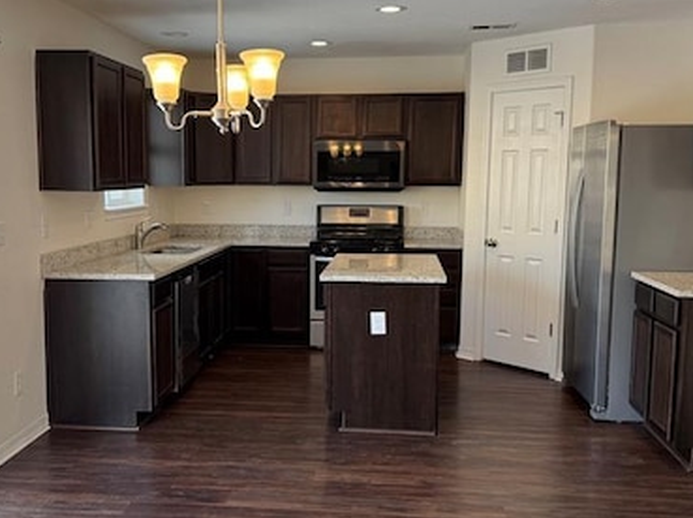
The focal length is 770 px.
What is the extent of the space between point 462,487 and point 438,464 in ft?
0.98

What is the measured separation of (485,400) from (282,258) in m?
2.31

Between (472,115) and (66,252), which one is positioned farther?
(472,115)

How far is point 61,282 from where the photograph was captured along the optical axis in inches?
172

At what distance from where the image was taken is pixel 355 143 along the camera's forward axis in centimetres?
672

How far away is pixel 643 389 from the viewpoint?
452 centimetres

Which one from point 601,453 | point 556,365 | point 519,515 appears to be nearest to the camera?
point 519,515

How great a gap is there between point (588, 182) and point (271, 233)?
3.15 metres

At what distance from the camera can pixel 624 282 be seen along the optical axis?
4739mm

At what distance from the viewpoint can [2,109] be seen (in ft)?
12.7

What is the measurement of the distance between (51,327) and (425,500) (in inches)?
92.7

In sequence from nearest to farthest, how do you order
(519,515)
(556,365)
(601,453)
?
(519,515) < (601,453) < (556,365)

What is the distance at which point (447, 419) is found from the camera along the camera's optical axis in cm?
476

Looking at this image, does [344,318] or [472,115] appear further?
[472,115]

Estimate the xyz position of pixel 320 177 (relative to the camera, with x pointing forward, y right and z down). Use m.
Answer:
(6.77, -0.24, -0.71)

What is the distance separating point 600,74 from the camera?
5.48 m

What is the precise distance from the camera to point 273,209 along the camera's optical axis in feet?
23.7

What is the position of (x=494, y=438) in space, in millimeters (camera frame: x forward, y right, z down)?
(4428, 833, 1018)

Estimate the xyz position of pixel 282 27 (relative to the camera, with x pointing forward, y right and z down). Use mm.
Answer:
(5408, -451, -1608)

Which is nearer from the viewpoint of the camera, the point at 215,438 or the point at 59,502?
the point at 59,502

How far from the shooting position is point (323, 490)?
362 cm

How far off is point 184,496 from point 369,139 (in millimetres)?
3953

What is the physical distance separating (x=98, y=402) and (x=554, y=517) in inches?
102
